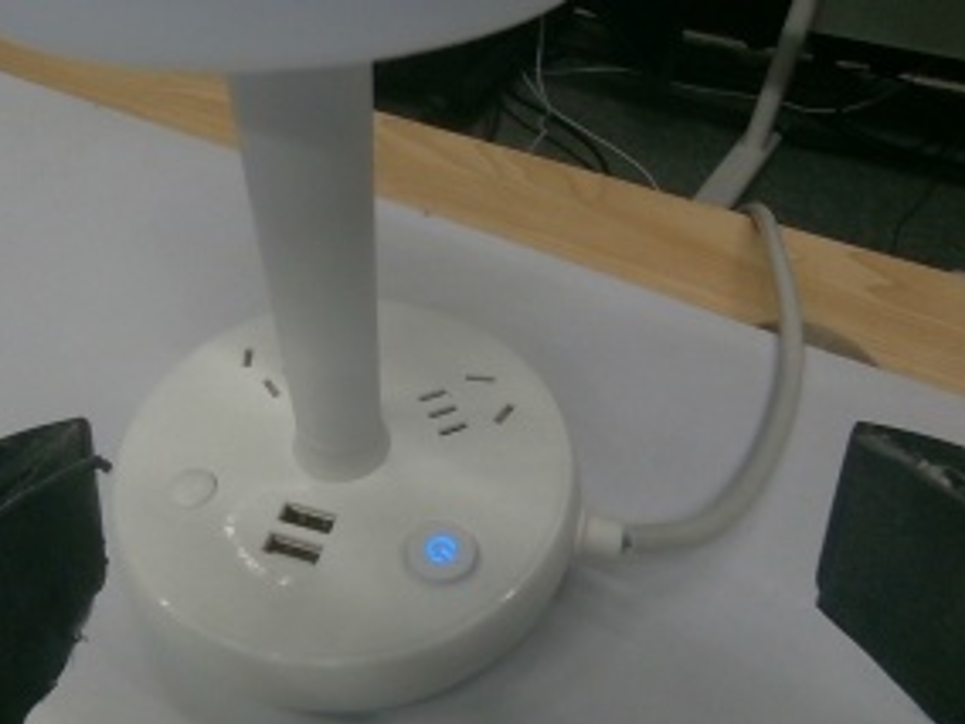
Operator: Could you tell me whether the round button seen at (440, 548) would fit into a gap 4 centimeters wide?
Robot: yes
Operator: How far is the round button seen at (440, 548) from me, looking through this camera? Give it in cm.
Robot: 16.4 centimeters, roughly.
